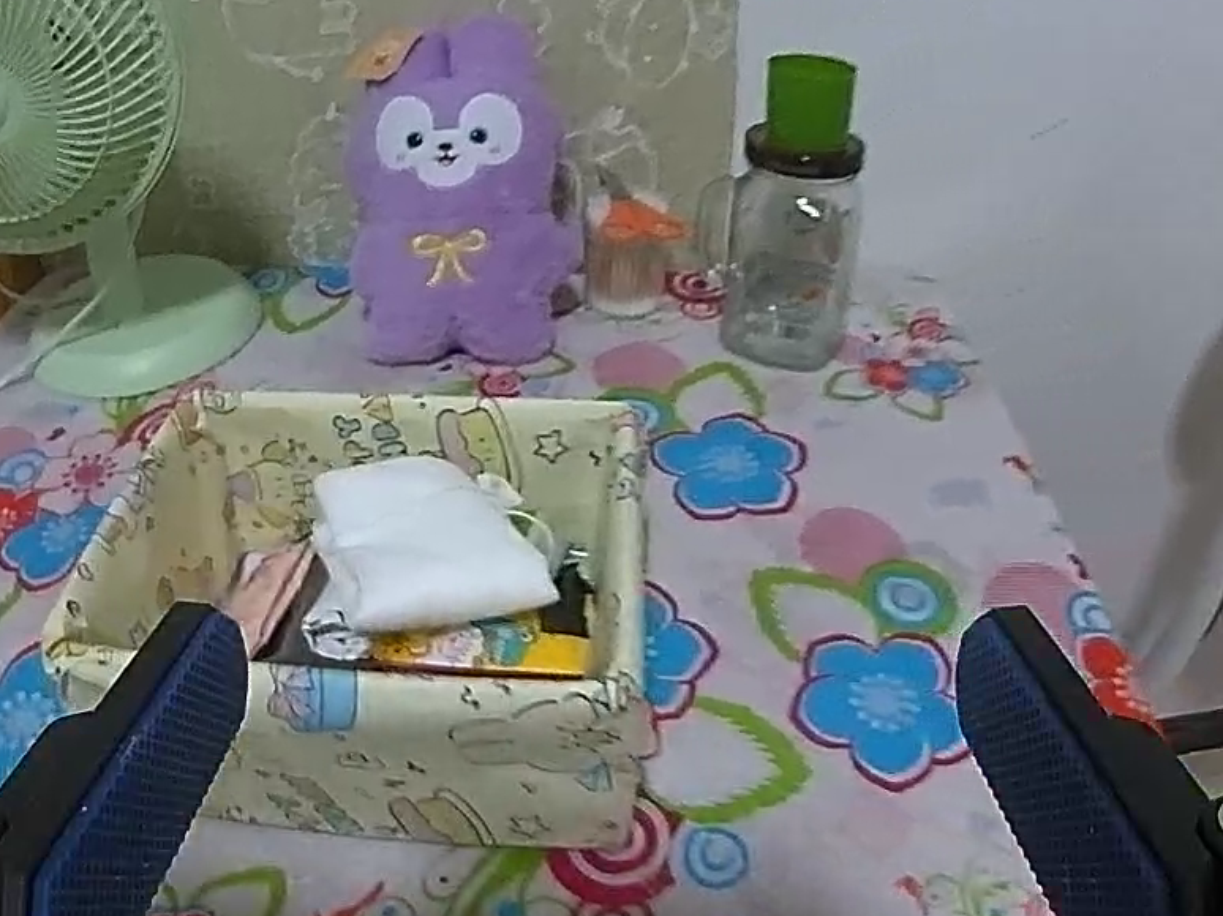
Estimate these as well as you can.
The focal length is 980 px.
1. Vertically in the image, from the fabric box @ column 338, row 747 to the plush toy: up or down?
up
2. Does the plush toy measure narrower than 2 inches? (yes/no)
no
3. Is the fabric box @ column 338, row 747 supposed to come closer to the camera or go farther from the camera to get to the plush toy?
farther
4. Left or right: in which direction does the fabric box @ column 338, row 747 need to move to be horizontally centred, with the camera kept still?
right
